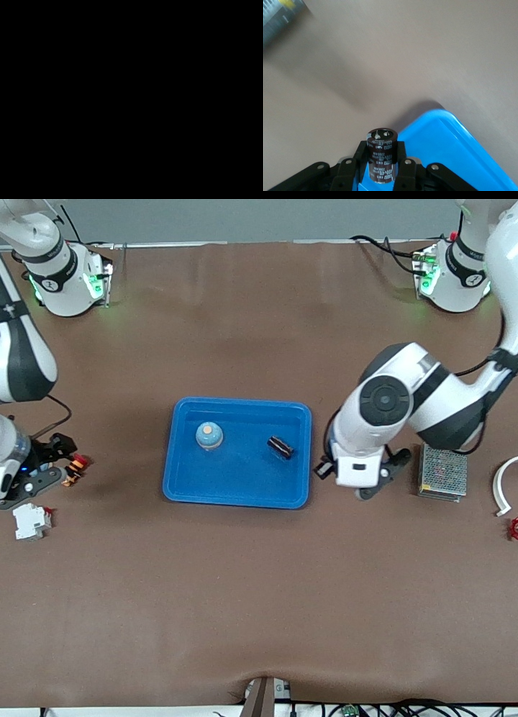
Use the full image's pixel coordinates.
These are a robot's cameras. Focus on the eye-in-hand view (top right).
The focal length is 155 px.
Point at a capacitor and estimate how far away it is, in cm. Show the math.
Location: (381, 155)
Opposite edges: (382, 127), (382, 183)
Size in pixels = 183 - 127 = 56 px
Actual size ≈ 5.5 cm
Distance from the camera = focal length × actual size / size in pixels = 155 × 5.5 / 56 = 15.2 cm
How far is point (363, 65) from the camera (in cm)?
25.8
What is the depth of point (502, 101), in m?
0.265
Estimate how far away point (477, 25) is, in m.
0.235
